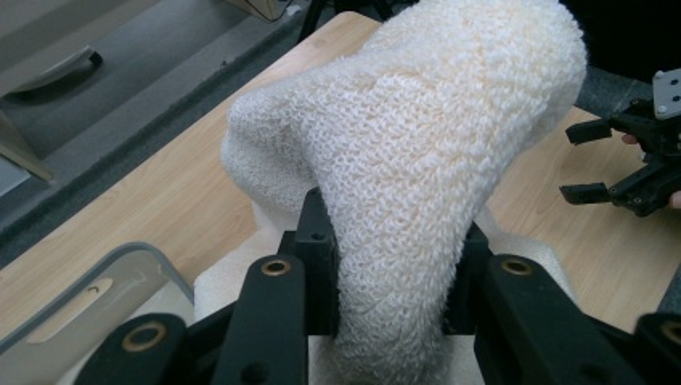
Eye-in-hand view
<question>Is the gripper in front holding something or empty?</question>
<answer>Holding</answer>
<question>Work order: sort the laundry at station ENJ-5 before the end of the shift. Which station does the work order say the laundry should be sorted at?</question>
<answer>Station ENJ-5</answer>
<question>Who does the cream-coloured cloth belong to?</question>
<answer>The photo can't tell us who owns it.</answer>
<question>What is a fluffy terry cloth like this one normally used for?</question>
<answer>It is normally used for drying or wiping things.</answer>
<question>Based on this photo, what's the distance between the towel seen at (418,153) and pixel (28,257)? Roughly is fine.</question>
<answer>About 57 centimeters, straight-line.</answer>
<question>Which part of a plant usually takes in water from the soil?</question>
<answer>The roots</answer>
